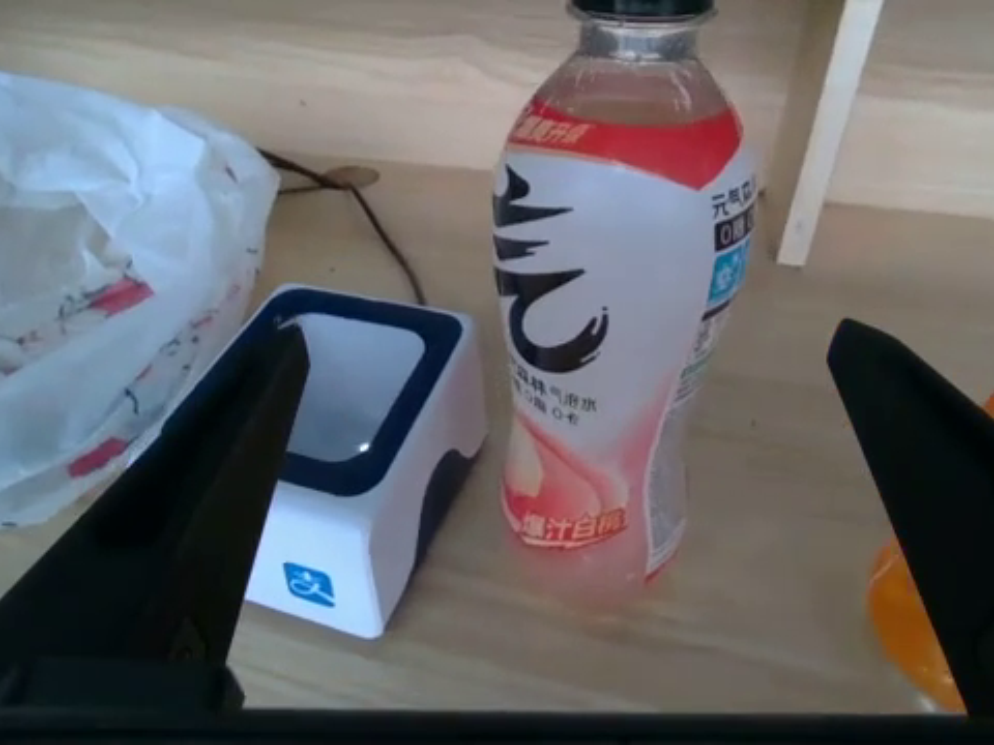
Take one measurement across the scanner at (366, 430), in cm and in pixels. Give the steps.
Real size ~ 13.3 cm
Opposite edges: (363, 638), (368, 299)
Size in the image = sqrt((368 - 363)**2 + (638 - 299)**2) = 339 px
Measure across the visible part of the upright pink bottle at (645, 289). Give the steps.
Real size ~ 6.0 cm
Opposite edges: (498, 289), (740, 289)
Size in the image = 740 - 498 = 242 px
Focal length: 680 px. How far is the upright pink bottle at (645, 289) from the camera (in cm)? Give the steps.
Depth = focal length * real size / size in the image = 680 * 6.0 / 242 = 16.9 cm
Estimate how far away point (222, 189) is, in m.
0.40
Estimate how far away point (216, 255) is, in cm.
35.7
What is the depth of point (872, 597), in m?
0.23
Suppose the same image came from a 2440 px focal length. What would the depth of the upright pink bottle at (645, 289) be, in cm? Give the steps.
Depth = focal length * real size / size in the image = 2440 * 6.0 / 242 = 60.5 cm
